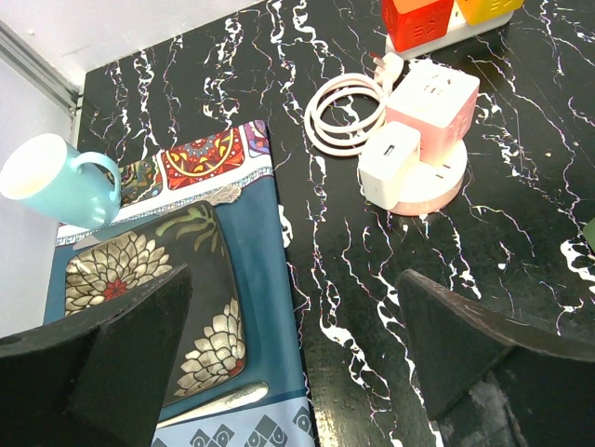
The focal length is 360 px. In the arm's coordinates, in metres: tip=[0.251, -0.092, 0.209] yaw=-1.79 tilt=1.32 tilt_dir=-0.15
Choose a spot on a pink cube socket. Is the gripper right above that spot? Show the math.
Pink cube socket: pixel (432, 98)
Going straight down, the gripper lands at: (354, 343)
Error right in the image ≈ 0.087 m
Error up in the image ≈ 0.183 m
Image right, in the arm's axes = (cos(yaw), sin(yaw)) = (cos(-1.79), sin(-1.79)) = (-0.217, -0.976)
Image up, in the arm's axes = (-sin(yaw), cos(yaw)) = (0.976, -0.217)
Move = error right · image right + error up · image up = 0.087 · (-0.217, -0.976) + 0.183 · (0.976, -0.217) = (0.160, -0.125) m
Goal = tip + move = (0.251, -0.092) + (0.160, -0.125) = (0.411, -0.217) m
Distance to move = √(0.160² + (-0.125)²) = 0.203 m
Lined up (within 0.02 m)? 0.203 ≥ 0.02, so no
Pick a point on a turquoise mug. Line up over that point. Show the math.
Turquoise mug: pixel (51, 182)
Going straight down, the gripper lands at: (354, 343)
Error right in the image ≈ -0.288 m
Error up in the image ≈ 0.151 m
Image right, in the arm's axes = (cos(yaw), sin(yaw)) = (cos(-1.79), sin(-1.79)) = (-0.217, -0.976)
Image up, in the arm's axes = (-sin(yaw), cos(yaw)) = (0.976, -0.217)
Move = error right · image right + error up · image up = -0.288 · (-0.217, -0.976) + 0.151 · (0.976, -0.217) = (0.210, 0.248) m
Goal = tip + move = (0.251, -0.092) + (0.210, 0.248) = (0.461, 0.156) m
Distance to move = √(0.210² + 0.248²) = 0.325 m
Lined up to begin with (within 0.02 m)? 0.325 ≥ 0.02, so no
